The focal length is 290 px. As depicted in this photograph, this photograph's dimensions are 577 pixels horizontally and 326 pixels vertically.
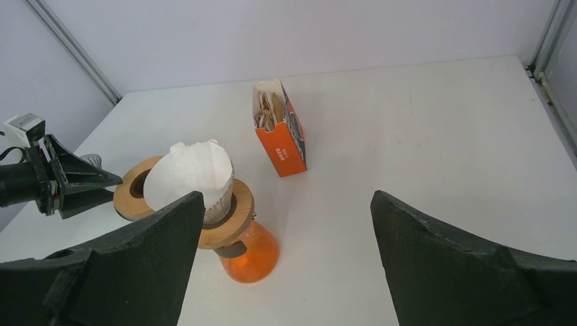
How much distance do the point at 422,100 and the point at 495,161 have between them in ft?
0.635

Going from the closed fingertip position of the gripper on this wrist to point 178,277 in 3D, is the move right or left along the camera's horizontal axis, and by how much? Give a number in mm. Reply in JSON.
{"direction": "left", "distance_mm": 42}

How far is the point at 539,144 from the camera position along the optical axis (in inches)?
18.63

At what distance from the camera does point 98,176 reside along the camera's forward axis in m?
0.439

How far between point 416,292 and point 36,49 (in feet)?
3.501

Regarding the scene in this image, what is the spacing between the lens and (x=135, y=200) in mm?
463

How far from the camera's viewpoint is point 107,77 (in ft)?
3.108

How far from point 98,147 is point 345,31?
0.715 metres

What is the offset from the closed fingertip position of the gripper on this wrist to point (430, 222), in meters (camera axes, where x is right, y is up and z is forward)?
(0.049, -0.003, -0.049)

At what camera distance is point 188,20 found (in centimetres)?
73.5

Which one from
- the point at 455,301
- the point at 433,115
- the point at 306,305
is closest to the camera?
the point at 455,301

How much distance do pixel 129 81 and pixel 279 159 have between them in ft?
2.281

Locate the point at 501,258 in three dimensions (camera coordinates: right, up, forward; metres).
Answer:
(0.048, -0.022, 0.067)

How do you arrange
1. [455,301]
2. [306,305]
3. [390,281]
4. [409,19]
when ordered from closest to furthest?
[455,301] → [390,281] → [306,305] → [409,19]

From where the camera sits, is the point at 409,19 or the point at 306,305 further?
the point at 409,19

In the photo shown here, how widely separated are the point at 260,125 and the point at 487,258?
1.458 feet

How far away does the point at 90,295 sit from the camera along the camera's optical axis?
0.207ft

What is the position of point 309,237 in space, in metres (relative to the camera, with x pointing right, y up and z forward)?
(0.030, -0.118, 0.465)

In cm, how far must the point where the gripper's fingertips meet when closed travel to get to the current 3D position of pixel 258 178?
43.0

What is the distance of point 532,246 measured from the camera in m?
0.377

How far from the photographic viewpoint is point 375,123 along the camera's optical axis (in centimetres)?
59.7

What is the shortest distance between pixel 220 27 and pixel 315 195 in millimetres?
504

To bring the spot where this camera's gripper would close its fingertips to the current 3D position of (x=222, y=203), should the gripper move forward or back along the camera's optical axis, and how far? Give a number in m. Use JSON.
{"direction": "forward", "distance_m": 0.174}

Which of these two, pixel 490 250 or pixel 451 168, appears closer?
pixel 490 250

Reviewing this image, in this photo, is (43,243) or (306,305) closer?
(306,305)

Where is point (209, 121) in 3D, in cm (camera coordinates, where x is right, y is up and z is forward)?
(-20.8, 10.5, 74.5)

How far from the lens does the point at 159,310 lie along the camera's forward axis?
0.097 metres
